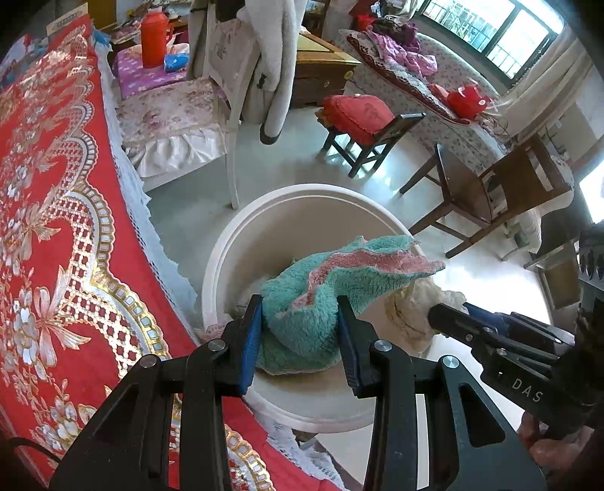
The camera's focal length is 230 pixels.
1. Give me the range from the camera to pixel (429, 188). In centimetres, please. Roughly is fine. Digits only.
148
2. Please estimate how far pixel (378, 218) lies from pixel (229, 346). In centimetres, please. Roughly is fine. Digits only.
25
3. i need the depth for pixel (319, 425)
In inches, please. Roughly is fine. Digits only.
6
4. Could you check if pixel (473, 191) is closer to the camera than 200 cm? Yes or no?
Yes
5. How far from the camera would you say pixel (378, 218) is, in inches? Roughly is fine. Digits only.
11
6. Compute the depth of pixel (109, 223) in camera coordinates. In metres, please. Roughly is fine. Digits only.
0.15
